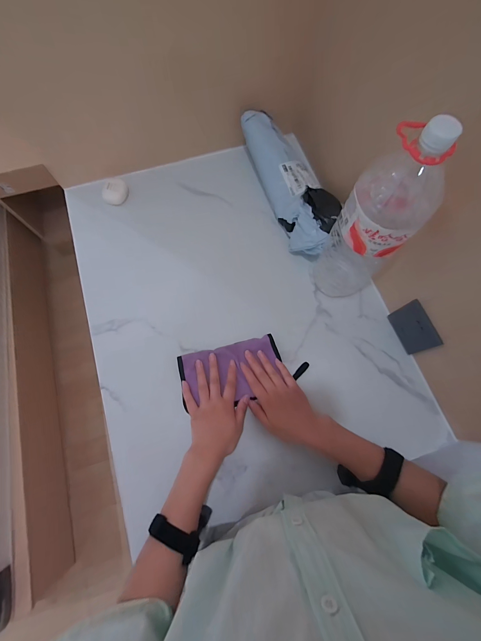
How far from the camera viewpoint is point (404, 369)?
0.52 metres

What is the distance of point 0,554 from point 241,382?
3.584 ft

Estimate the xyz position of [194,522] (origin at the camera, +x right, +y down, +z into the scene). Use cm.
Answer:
(-6.3, 27.6, 36.6)

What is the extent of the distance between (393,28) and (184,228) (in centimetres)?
45.9

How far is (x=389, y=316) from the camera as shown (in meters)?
0.54

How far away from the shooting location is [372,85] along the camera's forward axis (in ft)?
1.34

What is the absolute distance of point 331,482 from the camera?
0.45 metres

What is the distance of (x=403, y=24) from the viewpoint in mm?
345

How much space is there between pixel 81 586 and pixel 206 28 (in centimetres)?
176.8

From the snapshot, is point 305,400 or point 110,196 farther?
point 110,196

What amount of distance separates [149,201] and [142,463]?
1.776ft

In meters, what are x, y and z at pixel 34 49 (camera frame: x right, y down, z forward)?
(-0.336, -0.443, 0.438)

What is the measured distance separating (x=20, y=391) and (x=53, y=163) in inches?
36.87

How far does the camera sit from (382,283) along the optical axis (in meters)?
0.53

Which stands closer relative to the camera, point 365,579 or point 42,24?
point 365,579

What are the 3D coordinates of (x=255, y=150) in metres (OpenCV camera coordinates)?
(0.032, -0.371, 0.584)

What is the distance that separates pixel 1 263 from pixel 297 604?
1538 millimetres

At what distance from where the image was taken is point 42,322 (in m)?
1.32

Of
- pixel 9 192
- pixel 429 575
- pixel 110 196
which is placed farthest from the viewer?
pixel 9 192

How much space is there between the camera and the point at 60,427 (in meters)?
1.21

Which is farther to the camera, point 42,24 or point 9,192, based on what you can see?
point 9,192

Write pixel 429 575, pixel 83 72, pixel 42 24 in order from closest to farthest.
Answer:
pixel 429 575
pixel 42 24
pixel 83 72

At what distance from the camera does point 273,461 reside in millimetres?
470
